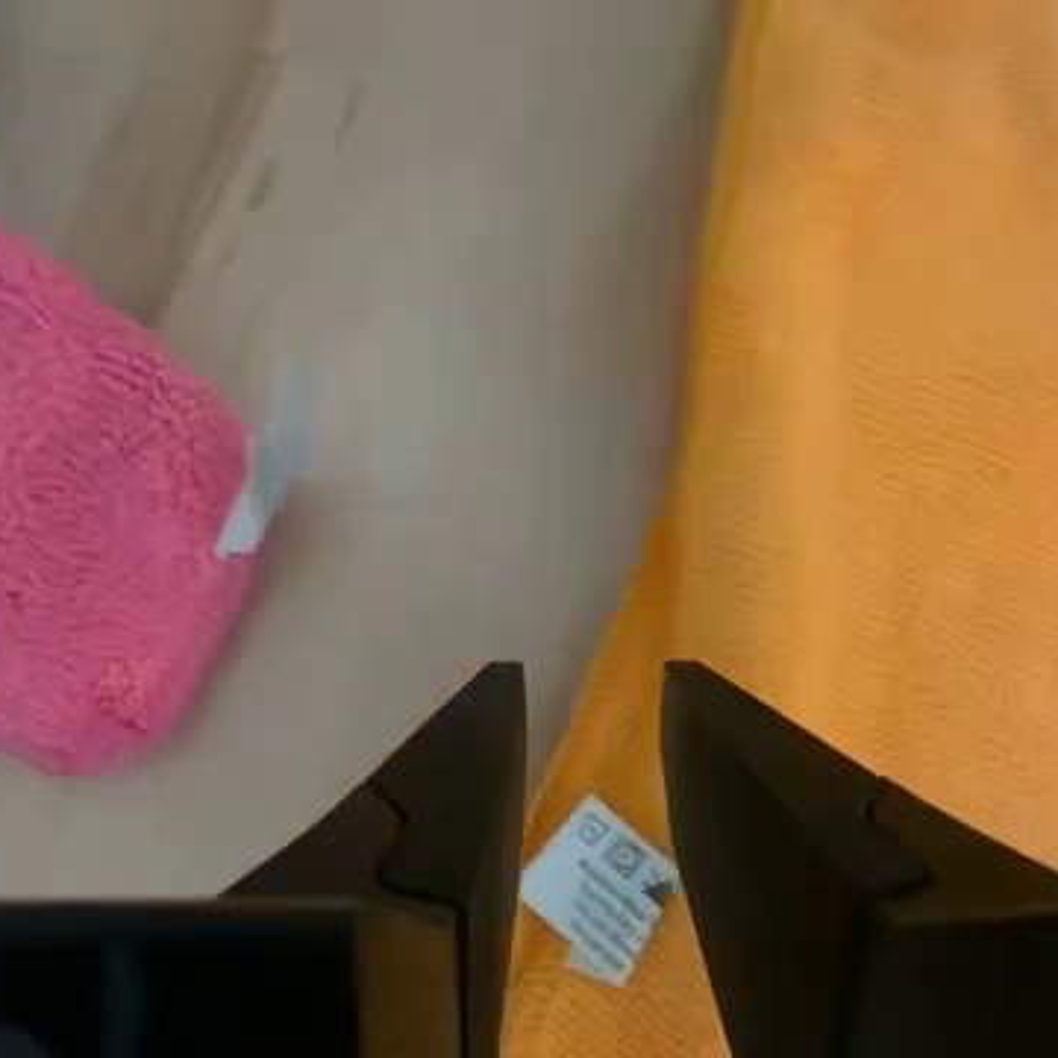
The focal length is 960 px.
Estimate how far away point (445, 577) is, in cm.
17.1
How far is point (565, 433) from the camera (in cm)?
17.6
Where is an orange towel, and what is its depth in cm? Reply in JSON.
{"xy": [1056, 542], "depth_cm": 17.9}
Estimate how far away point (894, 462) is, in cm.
17.8
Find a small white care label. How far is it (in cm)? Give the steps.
Pixel: (598, 877)
Edge pixels: (545, 850), (649, 936)
Span in pixels = sqrt((649 - 545)^2 + (936 - 850)^2) = 135 px
Physical span ≈ 2.2 cm
Distance = focal length * physical span / span in pixels = 960 * 2.2 / 135 = 15.6 cm
